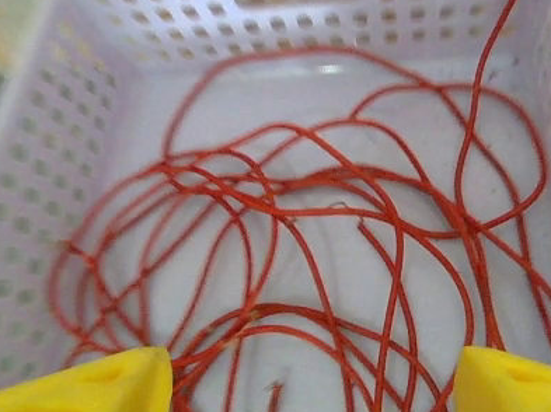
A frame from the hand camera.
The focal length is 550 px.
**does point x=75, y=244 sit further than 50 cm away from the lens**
No

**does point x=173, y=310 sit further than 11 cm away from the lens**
Yes

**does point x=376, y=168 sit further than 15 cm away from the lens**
Yes

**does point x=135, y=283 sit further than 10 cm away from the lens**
Yes

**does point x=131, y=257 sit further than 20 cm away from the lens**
Yes

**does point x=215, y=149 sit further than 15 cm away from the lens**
Yes

